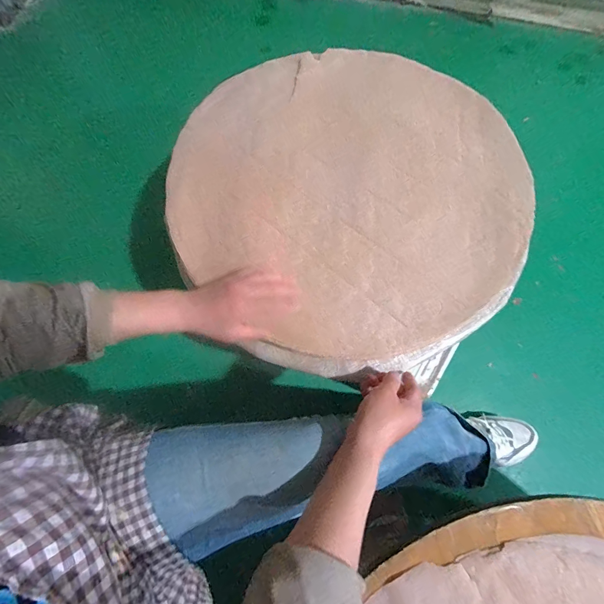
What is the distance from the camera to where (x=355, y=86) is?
1.897 feet

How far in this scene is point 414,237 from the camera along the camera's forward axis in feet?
1.59

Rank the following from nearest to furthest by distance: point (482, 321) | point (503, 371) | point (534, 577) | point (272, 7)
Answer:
point (534, 577) < point (482, 321) < point (503, 371) < point (272, 7)

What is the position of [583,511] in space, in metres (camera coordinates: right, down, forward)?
(0.332, 0.246, 0.388)

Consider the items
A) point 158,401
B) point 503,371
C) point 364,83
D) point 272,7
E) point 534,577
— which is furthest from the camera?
point 272,7

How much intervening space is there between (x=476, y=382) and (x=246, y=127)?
31.23 inches

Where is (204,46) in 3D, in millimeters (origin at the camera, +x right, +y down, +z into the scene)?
(-343, -900, 1161)

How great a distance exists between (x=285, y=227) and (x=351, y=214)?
4.07 inches

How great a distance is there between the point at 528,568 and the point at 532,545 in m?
0.02

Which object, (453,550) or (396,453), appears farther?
(396,453)

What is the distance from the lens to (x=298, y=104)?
57.2 cm

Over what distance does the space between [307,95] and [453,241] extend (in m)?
0.36

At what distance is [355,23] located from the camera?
1.11 metres

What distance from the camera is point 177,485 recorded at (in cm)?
39.2

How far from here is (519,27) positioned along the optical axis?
0.99 meters

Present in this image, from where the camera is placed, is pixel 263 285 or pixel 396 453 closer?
pixel 263 285

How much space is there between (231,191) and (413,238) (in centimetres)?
28.6

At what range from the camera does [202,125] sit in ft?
1.82

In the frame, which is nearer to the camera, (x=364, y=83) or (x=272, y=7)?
(x=364, y=83)

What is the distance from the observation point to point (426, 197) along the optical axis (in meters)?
0.51

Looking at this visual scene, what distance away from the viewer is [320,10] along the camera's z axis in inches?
43.11

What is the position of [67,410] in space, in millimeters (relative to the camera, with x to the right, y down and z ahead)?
(-314, 146, 441)

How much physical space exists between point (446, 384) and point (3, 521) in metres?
0.88
